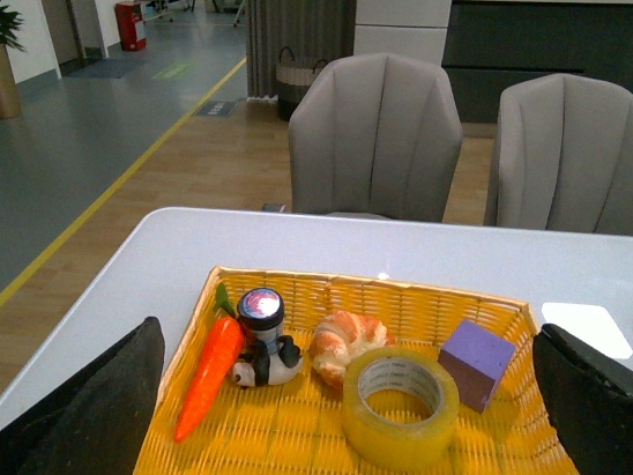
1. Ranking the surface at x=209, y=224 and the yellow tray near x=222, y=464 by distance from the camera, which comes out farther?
surface at x=209, y=224
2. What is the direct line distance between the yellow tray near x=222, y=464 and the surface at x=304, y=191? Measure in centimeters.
73.1
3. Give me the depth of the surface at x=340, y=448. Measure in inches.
17.1
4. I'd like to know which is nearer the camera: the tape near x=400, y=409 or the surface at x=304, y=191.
tape near x=400, y=409
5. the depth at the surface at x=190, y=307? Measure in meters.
0.621
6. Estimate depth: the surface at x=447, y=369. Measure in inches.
18.6
